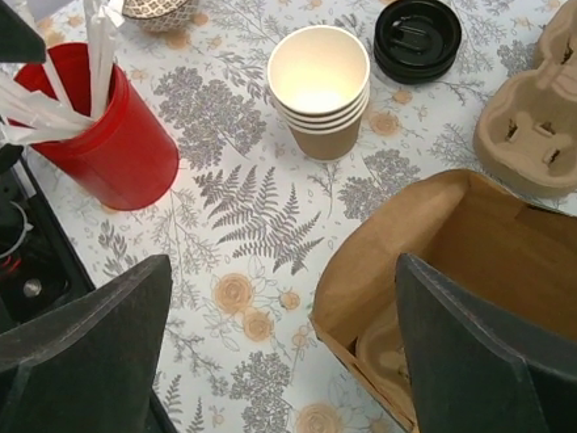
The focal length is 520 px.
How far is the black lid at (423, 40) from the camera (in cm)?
53.8
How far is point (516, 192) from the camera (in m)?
0.490
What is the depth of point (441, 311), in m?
0.106
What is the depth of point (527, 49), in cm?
56.4
